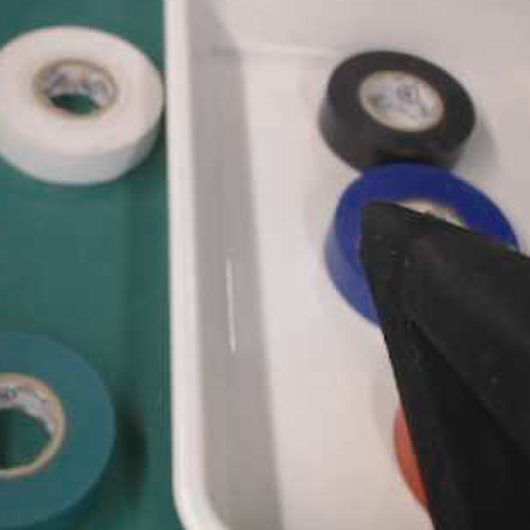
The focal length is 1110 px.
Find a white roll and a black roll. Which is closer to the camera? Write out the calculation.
White roll: at (59, 144), depth ≈ 44.6 cm
Black roll: at (391, 110), depth ≈ 49.3 cm
Depths: 44.6 < 49.3
Answer: white roll
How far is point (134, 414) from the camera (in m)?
0.393
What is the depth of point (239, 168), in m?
0.473
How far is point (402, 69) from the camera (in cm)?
49.8
